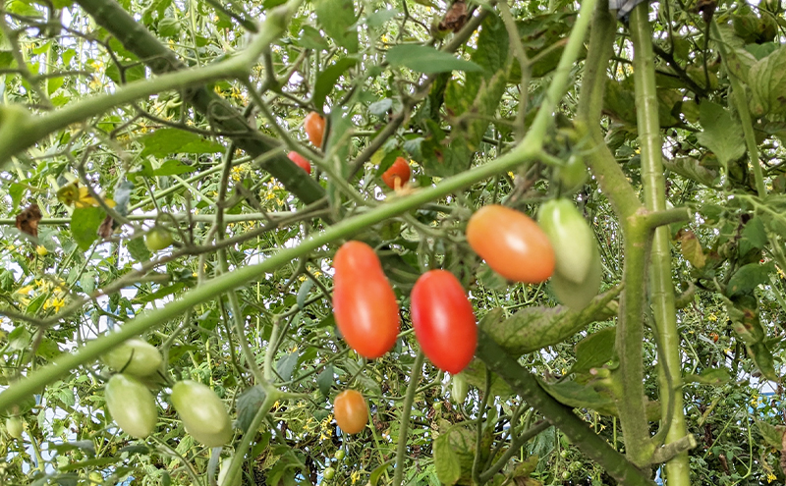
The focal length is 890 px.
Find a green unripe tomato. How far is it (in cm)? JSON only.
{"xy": [568, 239], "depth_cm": 36.7}
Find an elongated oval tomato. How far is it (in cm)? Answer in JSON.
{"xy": [364, 300], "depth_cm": 36.8}
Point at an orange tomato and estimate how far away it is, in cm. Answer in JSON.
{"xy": [511, 243], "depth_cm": 34.5}
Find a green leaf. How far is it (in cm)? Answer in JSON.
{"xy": [427, 60], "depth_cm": 38.6}
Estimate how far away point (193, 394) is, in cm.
47.8
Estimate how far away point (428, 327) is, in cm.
38.5
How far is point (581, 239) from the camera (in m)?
0.367
